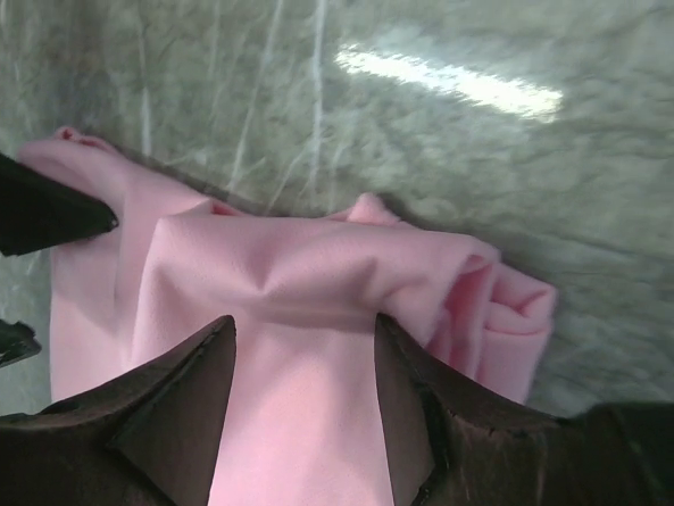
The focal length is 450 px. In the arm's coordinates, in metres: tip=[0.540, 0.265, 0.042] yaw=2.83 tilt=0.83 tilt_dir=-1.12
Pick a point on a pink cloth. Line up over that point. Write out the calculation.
Pink cloth: at (304, 284)
Going straight down, the gripper lands at: (312, 321)
Error right in the picture ≈ 0.002 m
Error up in the picture ≈ 0.015 m
Picture right, in the arm's axes = (cos(yaw), sin(yaw)) = (cos(2.83), sin(2.83)) = (-0.952, 0.307)
Picture up, in the arm's axes = (-sin(yaw), cos(yaw)) = (-0.307, -0.952)
Move = error right × picture right + error up × picture up = 0.002 × (-0.952, 0.307) + 0.015 × (-0.307, -0.952) = (-0.007, -0.014) m
Goal = tip + move = (0.540, 0.265) + (-0.007, -0.014) = (0.533, 0.251) m
Length of the move = √((-0.007)² + (-0.014)²) = 0.016 m
Lined up already (within 0.02 m)? 0.016 < 0.02, so yes
